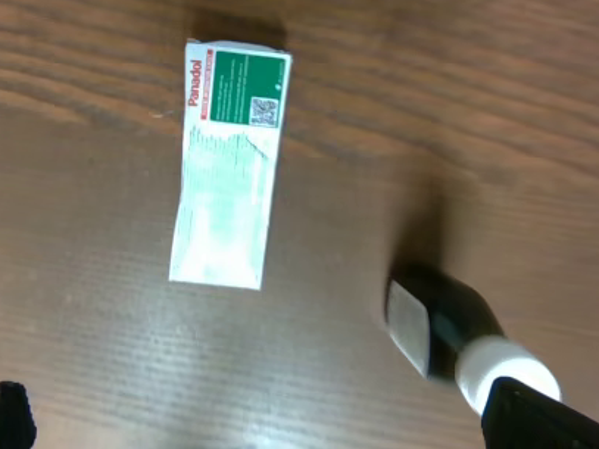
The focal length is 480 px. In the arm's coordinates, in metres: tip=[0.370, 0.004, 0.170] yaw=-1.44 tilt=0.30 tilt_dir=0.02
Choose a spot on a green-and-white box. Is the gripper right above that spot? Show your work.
Green-and-white box: pixel (234, 71)
Where the gripper would land: (235, 254)
Gap right in the image ≈ 0.000 m
Gap up in the image ≈ 0.090 m
Image right, in the arm's axes = (cos(yaw), sin(yaw)) = (cos(-1.44), sin(-1.44)) = (0.130, -0.991)
Image up, in the arm's axes = (-sin(yaw), cos(yaw)) = (0.991, 0.130)
Move = gap right × image right + gap up × image up = 0.000 × (0.130, -0.991) + 0.090 × (0.991, 0.130) = (0.089, 0.012) m
New position = tip + move = (0.370, 0.004) + (0.089, 0.012) = (0.459, 0.016) m
Distance to move = √(0.089² + 0.012²) = 0.090 m
Lined up (within 0.02 m)? 0.090 ≥ 0.02, so no
